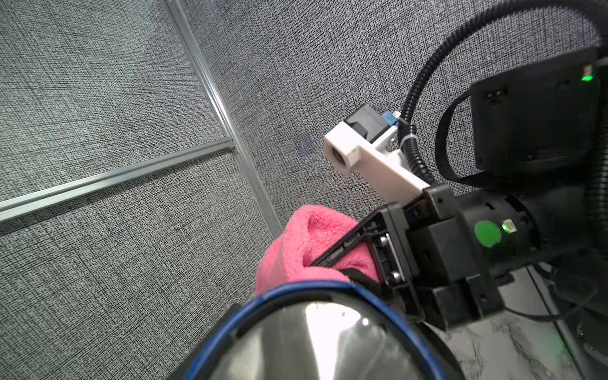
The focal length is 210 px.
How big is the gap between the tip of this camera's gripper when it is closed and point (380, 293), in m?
0.059

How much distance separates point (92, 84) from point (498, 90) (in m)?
0.771

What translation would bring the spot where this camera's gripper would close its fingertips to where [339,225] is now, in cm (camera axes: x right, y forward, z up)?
(2.0, 5.2, 3.0)

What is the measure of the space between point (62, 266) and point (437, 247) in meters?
0.657

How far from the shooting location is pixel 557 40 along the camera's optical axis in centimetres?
38.4

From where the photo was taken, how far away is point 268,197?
849 mm

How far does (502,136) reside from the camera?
0.131 metres

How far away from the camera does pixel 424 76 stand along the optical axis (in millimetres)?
166

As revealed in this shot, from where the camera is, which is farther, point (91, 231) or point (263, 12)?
point (263, 12)

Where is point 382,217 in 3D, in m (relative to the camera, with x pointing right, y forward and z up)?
(0.044, 0.130, -0.014)

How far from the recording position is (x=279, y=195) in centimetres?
81.9

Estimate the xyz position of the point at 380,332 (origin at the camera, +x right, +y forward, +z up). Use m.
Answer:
(0.024, 0.072, -0.044)

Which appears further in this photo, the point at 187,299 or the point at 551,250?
the point at 187,299

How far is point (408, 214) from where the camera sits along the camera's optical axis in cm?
13.2

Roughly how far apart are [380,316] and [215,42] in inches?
34.06

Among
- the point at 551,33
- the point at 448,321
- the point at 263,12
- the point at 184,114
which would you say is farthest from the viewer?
the point at 184,114

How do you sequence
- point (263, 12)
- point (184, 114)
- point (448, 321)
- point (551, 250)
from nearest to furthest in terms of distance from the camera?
point (448, 321) → point (551, 250) → point (263, 12) → point (184, 114)

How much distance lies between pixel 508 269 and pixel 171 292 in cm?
68.9

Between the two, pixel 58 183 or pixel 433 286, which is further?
pixel 58 183

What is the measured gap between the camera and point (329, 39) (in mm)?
544

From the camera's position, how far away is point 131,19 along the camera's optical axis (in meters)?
0.609

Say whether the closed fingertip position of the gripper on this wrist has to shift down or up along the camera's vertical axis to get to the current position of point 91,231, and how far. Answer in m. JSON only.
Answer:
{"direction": "down", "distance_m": 0.026}

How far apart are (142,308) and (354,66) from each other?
2.527ft

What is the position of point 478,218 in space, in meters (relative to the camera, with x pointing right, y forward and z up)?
(0.104, 0.131, -0.014)

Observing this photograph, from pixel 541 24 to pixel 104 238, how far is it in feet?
3.198

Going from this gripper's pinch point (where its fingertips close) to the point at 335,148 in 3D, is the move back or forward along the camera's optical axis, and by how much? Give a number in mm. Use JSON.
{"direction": "forward", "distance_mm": 61}

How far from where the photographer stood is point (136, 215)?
1.761ft
